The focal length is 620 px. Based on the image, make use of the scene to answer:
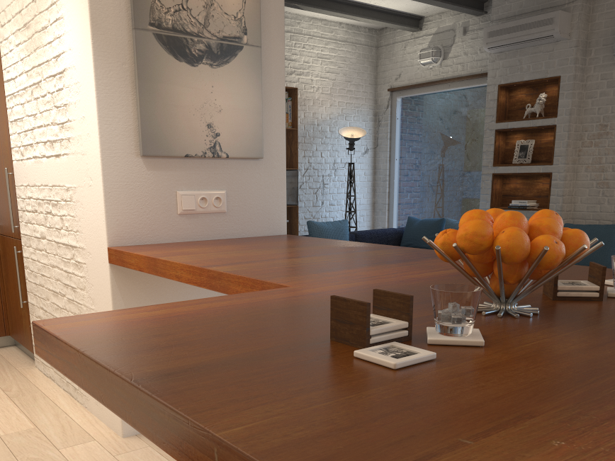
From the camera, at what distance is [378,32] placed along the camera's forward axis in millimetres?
8244

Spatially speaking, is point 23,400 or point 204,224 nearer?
point 204,224

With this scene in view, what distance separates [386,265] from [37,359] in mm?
2818

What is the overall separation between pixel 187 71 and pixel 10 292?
2.36 m

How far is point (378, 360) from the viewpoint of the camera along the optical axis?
0.95 m

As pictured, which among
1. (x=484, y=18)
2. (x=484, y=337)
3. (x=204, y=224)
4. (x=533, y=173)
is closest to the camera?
(x=484, y=337)

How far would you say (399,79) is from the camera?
7985mm

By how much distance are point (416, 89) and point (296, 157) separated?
1.84 meters

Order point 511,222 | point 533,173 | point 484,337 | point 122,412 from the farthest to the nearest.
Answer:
point 533,173
point 511,222
point 484,337
point 122,412

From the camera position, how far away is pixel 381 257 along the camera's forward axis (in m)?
2.34

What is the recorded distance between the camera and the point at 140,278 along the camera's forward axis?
2.87m

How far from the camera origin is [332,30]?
25.6ft

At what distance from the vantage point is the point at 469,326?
3.53 feet

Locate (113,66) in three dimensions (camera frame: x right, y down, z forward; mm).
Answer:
(-829, -686, 2763)

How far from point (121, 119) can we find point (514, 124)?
478cm

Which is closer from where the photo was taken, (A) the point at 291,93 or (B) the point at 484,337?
(B) the point at 484,337

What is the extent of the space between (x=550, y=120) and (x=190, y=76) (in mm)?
4370

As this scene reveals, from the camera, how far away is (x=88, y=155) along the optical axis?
2849 mm

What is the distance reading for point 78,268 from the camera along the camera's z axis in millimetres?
3108

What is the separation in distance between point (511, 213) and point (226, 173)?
2055 millimetres

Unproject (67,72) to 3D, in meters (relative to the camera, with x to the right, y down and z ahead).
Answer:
(-1.10, -0.71, 2.96)

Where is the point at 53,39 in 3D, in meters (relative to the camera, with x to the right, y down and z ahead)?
(-1.20, -0.89, 3.07)

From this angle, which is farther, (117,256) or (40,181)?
(40,181)
